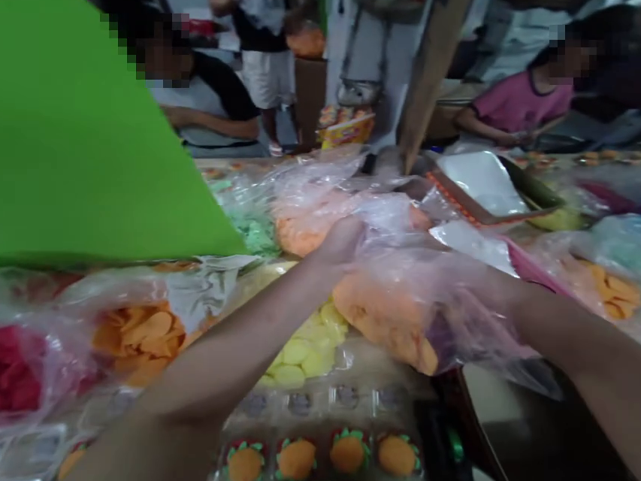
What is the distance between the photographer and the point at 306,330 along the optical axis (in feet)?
1.680

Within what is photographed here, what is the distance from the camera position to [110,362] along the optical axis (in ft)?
1.593

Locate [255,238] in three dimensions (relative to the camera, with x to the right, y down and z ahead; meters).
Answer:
(-0.173, -0.006, 0.653)

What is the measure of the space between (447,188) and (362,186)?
0.222m

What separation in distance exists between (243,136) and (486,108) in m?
1.086

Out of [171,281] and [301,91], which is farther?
[301,91]

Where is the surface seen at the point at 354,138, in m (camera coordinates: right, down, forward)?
(0.109, -0.428, 0.727)

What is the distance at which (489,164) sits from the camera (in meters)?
0.615

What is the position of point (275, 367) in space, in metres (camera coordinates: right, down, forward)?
(-0.088, 0.341, 0.495)

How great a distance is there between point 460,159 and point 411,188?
0.579 feet

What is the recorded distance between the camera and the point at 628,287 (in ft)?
1.916

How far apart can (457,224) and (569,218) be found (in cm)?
55.5

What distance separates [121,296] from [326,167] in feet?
1.918

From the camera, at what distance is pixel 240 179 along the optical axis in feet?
2.294

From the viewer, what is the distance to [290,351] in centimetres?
50.2

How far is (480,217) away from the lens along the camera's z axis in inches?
20.82

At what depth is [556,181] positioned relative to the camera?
2.914ft

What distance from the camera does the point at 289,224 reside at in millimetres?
662

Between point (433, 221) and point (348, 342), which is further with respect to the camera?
point (433, 221)

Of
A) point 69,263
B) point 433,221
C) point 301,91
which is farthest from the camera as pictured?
point 301,91

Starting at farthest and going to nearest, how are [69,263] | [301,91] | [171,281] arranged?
[301,91] > [69,263] > [171,281]

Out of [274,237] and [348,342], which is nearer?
[348,342]

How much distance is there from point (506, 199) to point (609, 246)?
340 mm
